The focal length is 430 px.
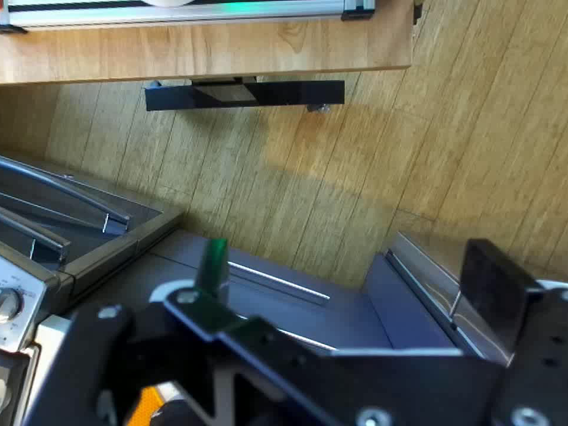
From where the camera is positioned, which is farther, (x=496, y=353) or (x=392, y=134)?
(x=392, y=134)

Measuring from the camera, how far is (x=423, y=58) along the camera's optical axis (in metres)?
1.432

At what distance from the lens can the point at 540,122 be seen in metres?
1.464

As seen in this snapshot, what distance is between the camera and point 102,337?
0.321 ft

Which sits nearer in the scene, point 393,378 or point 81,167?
point 393,378

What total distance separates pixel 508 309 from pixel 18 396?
28.41 inches

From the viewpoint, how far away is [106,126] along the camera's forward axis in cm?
148.5

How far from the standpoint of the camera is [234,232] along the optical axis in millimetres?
1539

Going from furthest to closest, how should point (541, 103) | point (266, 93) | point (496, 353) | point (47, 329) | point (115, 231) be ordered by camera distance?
1. point (541, 103)
2. point (266, 93)
3. point (115, 231)
4. point (496, 353)
5. point (47, 329)

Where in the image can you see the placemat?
(145, 408)

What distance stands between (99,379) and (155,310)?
3.5 cm

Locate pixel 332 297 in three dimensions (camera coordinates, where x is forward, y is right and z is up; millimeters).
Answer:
(1318, 146, -255)

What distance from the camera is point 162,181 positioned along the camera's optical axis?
1.516 meters

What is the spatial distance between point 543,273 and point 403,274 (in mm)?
615

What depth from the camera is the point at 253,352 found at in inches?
3.48

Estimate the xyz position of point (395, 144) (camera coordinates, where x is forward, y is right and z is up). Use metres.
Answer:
(1.482, 0.373, 0.230)

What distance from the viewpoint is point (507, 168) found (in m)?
1.491

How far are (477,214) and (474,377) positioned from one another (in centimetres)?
155.2
